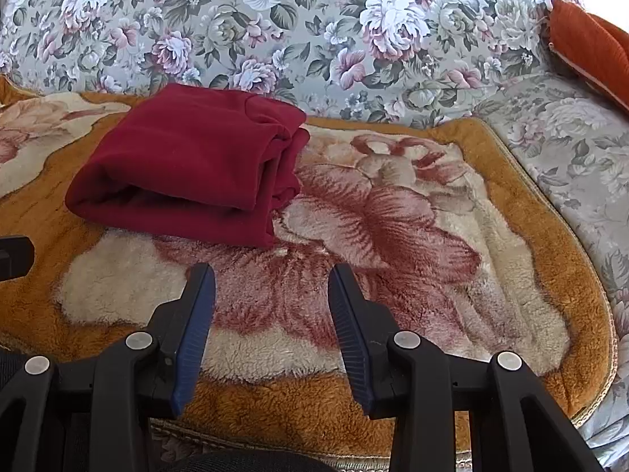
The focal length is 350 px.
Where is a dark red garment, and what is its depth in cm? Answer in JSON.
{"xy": [201, 164], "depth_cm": 26.6}
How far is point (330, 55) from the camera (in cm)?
52.6
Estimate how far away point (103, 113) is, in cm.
51.5
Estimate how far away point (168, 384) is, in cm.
6.7
